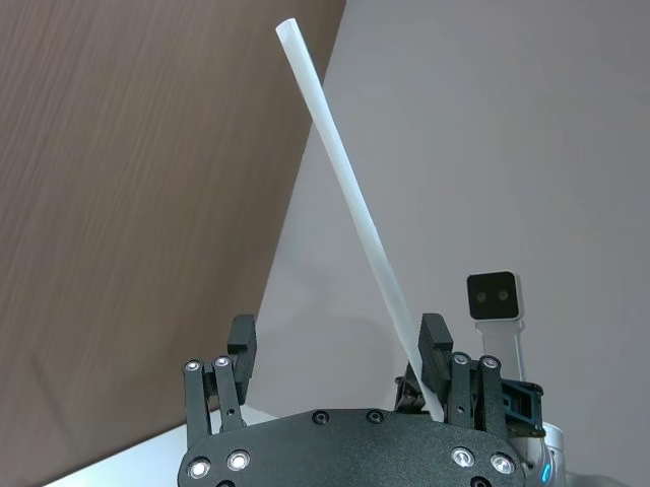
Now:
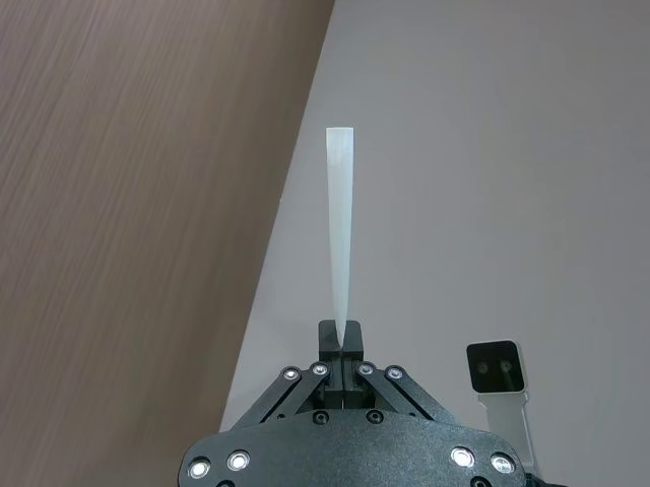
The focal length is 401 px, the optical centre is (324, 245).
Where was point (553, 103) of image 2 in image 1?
[594, 47]
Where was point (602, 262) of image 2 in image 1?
[631, 216]
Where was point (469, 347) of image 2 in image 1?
[470, 278]
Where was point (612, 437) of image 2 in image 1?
[622, 388]
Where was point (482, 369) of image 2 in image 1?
[481, 298]
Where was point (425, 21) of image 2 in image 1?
out of view
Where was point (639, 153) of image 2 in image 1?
out of view
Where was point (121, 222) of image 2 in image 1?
[150, 158]
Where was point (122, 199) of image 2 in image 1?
[150, 135]
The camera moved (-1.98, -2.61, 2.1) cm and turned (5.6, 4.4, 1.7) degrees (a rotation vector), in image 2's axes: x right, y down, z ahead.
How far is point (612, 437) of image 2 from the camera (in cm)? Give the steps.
Same point in image 1: (622, 388)
Lens distortion: small
Corrected for the turn = (622, 388) rotated by (-5.6, -4.4, -1.7) degrees = (591, 416)
Disparity in x = 591 - 612 = -21 px
Pixels from centre = 591 - 324 = 267 px
Depth = (focal length × move right - pixels from centre × move ahead) / disparity = (401 × (-1.98) - 267 × 2.1) / (-21) = (-793.98 - 560.7) / (-21) = -1354.68 / (-21) = 64.5 cm
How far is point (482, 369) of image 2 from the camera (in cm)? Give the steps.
Same point in image 1: (481, 298)
Lens distortion: small
Corrected for the turn = (481, 298) rotated by (-5.6, -4.4, -1.7) degrees = (451, 332)
Disparity in y = 332 - 369 = -37 px
Pixels from centre = 332 - 245 = 87 px
Depth = (focal length × move down - pixels from centre × move ahead) / disparity = (401 × (-2.61) - 87 × 2.1) / (-37) = (-1046.61 - 182.7) / (-37) = -1229.31 / (-37) = 33.2 cm
